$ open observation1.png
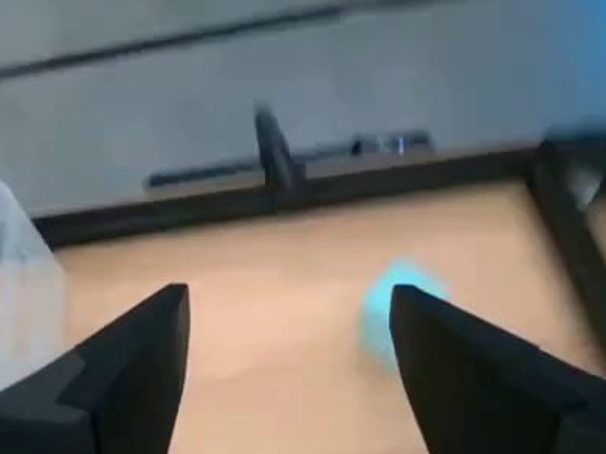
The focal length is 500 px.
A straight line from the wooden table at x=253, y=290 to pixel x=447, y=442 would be 242 mm long.
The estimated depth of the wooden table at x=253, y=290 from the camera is 322 mm.
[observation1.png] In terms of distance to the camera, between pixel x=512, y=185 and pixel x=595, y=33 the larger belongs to pixel x=595, y=33.
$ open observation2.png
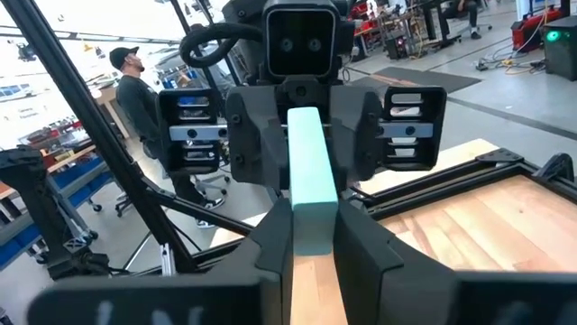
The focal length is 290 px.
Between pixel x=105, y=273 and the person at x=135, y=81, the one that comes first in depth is pixel x=105, y=273.
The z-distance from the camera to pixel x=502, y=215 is 492 mm.
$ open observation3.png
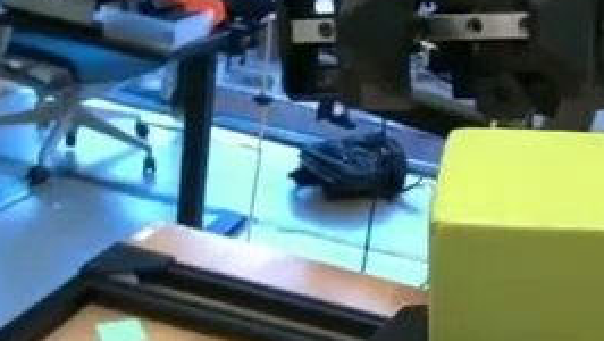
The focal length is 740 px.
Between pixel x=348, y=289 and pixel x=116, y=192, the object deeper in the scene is pixel x=116, y=192.
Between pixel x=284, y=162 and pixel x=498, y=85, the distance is 2967 mm.
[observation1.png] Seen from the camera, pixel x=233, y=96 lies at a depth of 1588 mm.
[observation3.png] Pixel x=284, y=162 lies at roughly 3250 mm from the camera.
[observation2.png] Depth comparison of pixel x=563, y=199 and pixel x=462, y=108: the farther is pixel x=462, y=108.
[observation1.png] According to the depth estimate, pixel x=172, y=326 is 84 mm from the camera.
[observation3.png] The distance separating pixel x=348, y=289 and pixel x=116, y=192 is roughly 2338 mm.
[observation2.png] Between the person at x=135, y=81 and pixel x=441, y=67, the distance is 4214 mm.
